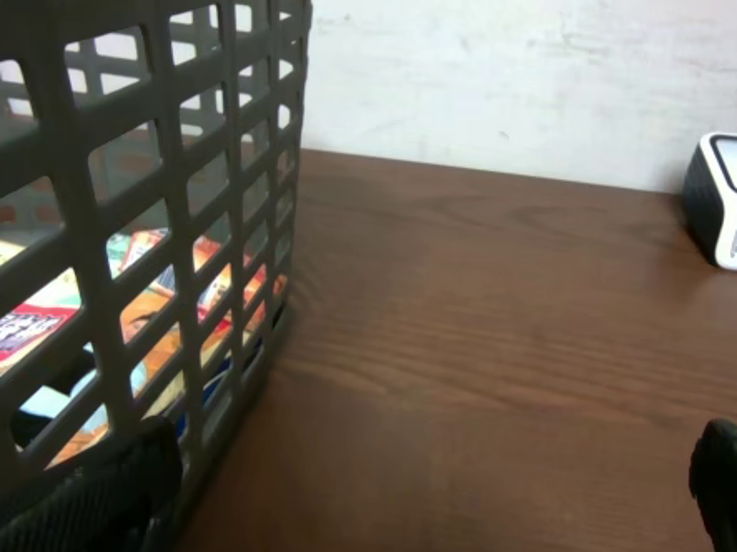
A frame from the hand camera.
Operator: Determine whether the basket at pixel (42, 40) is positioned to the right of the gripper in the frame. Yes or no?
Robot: No.
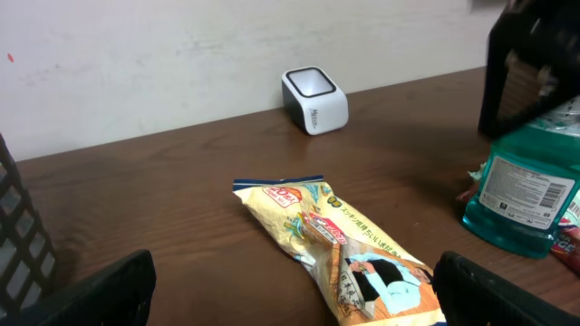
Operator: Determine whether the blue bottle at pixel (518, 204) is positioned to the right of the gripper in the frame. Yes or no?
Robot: Yes.
